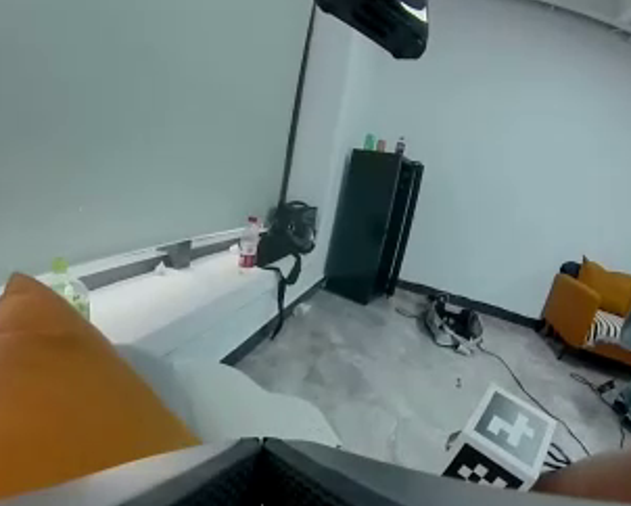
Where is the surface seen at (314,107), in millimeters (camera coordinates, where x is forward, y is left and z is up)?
(1751, -11, 832)

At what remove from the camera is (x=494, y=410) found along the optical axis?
0.715 feet

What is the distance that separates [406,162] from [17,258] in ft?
7.040

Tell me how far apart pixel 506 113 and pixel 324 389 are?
244.6 centimetres

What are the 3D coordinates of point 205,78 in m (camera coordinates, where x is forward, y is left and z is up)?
(0.936, 0.341, 0.586)

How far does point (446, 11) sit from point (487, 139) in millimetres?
1095

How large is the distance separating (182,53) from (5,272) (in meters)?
0.765

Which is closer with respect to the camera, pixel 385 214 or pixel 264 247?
pixel 264 247

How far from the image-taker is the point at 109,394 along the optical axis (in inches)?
8.65

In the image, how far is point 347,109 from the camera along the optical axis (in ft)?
6.033

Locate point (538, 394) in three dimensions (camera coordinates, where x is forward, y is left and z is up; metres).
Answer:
(1.460, -1.212, -0.712)

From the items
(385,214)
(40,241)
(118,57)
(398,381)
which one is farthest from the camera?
(385,214)

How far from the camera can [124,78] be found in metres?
0.637

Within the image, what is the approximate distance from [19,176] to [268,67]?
116.5 cm

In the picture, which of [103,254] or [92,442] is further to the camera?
[103,254]

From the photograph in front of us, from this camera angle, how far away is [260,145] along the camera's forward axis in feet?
4.750

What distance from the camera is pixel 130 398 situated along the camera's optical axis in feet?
0.809

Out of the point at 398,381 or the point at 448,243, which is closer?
the point at 398,381

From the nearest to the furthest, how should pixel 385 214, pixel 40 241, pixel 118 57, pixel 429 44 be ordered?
pixel 40 241, pixel 118 57, pixel 385 214, pixel 429 44

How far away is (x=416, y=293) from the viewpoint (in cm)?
271.0

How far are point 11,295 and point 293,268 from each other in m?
1.304

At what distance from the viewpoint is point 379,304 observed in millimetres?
2276

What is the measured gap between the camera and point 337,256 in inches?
89.08
